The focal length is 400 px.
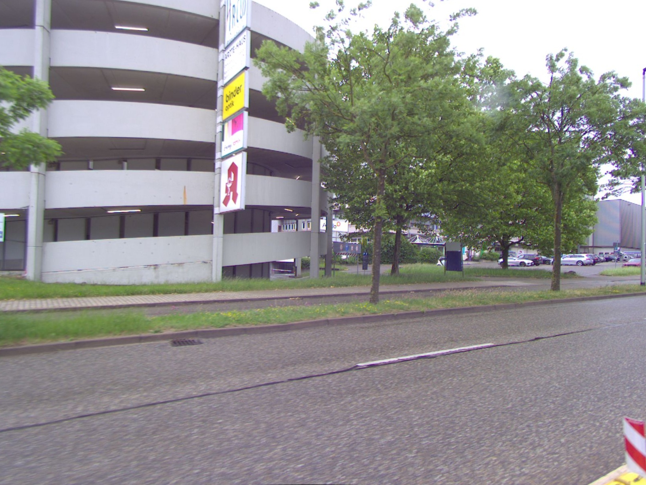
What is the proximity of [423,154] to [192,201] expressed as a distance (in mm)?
11207

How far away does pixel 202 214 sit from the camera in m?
23.0

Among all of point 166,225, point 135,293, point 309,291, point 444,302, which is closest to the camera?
point 444,302

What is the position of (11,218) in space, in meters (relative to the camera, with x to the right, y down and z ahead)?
(-16.62, -1.23, 20.70)

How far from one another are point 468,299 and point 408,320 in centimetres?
372

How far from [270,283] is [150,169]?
718 centimetres

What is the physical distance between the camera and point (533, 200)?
29.3 meters

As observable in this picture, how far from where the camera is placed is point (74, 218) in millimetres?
20351

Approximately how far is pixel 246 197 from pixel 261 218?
783 centimetres

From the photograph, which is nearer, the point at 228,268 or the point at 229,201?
the point at 229,201

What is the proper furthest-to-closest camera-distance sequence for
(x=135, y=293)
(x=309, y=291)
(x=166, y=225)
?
(x=166, y=225), (x=309, y=291), (x=135, y=293)

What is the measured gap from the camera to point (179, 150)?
69.2 ft

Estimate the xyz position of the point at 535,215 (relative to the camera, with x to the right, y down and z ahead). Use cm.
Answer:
(1538, -189, 2925)

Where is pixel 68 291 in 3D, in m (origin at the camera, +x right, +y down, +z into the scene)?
(-8.68, 1.60, 13.27)

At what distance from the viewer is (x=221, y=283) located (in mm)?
16624

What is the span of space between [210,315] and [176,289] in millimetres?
7498

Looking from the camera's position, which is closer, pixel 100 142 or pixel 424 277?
pixel 100 142

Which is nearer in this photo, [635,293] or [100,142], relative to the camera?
[635,293]

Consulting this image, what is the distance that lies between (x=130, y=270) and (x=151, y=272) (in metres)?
0.85

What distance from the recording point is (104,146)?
1881cm

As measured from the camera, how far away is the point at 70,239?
16.4 metres

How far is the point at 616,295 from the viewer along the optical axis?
15.4m

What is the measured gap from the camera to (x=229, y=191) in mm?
17449
